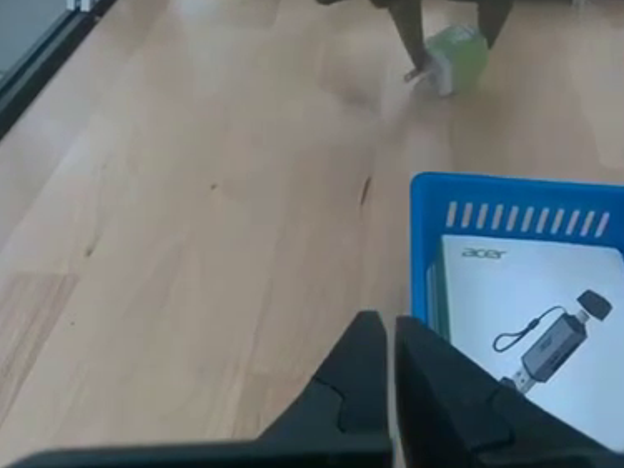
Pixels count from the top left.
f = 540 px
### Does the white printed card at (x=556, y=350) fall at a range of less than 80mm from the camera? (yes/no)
no

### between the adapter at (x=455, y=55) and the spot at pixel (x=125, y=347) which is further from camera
the adapter at (x=455, y=55)

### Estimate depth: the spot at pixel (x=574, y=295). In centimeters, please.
about 22.0cm

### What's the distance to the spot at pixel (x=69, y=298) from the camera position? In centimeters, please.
about 26.6cm

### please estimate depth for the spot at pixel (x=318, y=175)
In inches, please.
about 12.7in

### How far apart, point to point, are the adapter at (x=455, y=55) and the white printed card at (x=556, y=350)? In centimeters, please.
about 22.9cm

